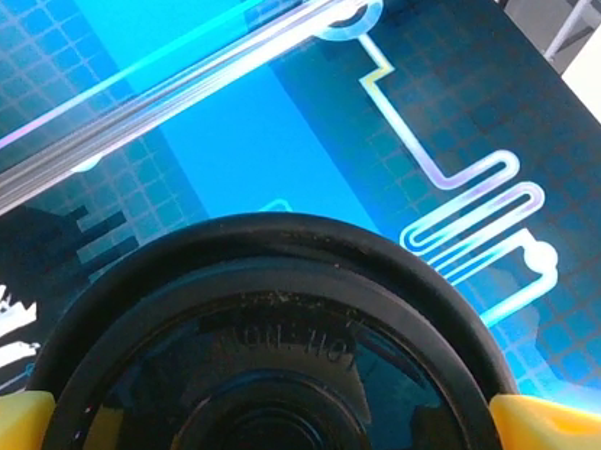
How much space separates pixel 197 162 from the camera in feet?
2.676

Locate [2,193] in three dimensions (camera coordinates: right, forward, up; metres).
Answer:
(-0.436, 0.792, 0.046)

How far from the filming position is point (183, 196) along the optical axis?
80.6cm

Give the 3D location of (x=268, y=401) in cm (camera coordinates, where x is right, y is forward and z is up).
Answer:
(-0.5, 8.3, -2.6)

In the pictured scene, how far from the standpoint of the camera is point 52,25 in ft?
2.034

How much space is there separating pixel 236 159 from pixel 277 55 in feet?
0.566

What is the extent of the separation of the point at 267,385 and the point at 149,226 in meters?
0.744

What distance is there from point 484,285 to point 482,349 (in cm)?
67.9

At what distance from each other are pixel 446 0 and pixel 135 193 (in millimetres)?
540

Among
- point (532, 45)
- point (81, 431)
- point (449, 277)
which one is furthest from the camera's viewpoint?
point (532, 45)

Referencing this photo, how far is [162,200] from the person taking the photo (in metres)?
0.805

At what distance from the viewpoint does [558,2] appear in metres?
2.472

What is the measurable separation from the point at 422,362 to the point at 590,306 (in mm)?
729

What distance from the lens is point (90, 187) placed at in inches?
32.10

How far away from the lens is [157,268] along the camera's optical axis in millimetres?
94

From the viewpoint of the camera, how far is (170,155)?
821 mm

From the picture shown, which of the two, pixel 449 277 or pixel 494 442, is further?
pixel 449 277

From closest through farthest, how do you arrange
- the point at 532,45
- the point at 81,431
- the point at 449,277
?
the point at 81,431 < the point at 449,277 < the point at 532,45

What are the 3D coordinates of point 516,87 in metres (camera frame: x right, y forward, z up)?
(0.299, 0.802, 0.192)

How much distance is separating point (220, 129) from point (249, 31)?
0.152 metres

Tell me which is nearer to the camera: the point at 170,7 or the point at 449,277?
the point at 170,7

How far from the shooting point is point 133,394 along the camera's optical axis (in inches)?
3.22
